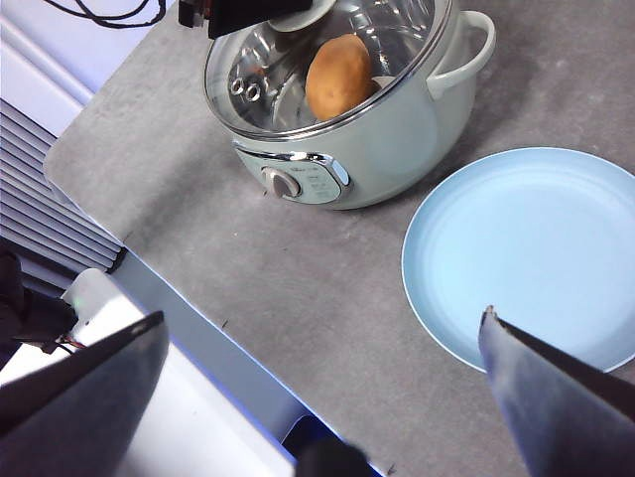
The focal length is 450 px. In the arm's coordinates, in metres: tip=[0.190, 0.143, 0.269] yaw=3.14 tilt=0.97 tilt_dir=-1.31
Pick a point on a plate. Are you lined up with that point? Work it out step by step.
Plate: at (526, 233)
Going straight down, the gripper lands at: (443, 441)
Gap right in the picture ~ 0.091 m
Gap up in the picture ~ 0.156 m
Picture right, in the arm's axes = (cos(yaw), sin(yaw)) = (cos(3.14), sin(3.14)) = (-1.000, 0.002)
Picture up, in the arm's axes = (-sin(yaw), cos(yaw)) = (-0.002, -1.000)
Move = gap right * picture right + gap up * picture up = 0.091 * (-1.000, 0.002) + 0.156 * (-0.002, -1.000) = (-0.091, -0.156) m
Goal = tip + move = (0.190, 0.143) + (-0.091, -0.156) = (0.099, -0.013) m
Distance to move = sqrt((-0.091)**2 + (-0.156)**2) = 0.181 m
Lined up (within 0.02 m)? 0.181 >= 0.02, so no
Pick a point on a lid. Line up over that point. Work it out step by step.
Lid: at (256, 69)
Going straight down, the gripper lands at: (443, 441)
Gap right in the picture ~ -0.136 m
Gap up in the picture ~ 0.355 m
Picture right, in the arm's axes = (cos(yaw), sin(yaw)) = (cos(3.14), sin(3.14)) = (-1.000, 0.002)
Picture up, in the arm's axes = (-sin(yaw), cos(yaw)) = (-0.002, -1.000)
Move = gap right * picture right + gap up * picture up = -0.136 * (-1.000, 0.002) + 0.355 * (-0.002, -1.000) = (0.135, -0.355) m
Goal = tip + move = (0.190, 0.143) + (0.135, -0.355) = (0.325, -0.212) m
Distance to move = sqrt(0.135**2 + (-0.355)**2) = 0.380 m
Lined up before moving (within 0.02 m)? 0.380 >= 0.02, so no
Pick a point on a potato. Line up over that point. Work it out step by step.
Potato: at (338, 79)
Going straight down, the gripper lands at: (443, 441)
Gap right in the picture ~ -0.043 m
Gap up in the picture ~ 0.299 m
Picture right, in the arm's axes = (cos(yaw), sin(yaw)) = (cos(3.14), sin(3.14)) = (-1.000, 0.002)
Picture up, in the arm's axes = (-sin(yaw), cos(yaw)) = (-0.002, -1.000)
Move = gap right * picture right + gap up * picture up = -0.043 * (-1.000, 0.002) + 0.299 * (-0.002, -1.000) = (0.042, -0.299) m
Goal = tip + move = (0.190, 0.143) + (0.042, -0.299) = (0.232, -0.156) m
Distance to move = sqrt(0.042**2 + (-0.299)**2) = 0.302 m
Lined up before moving (within 0.02 m)? 0.302 >= 0.02, so no
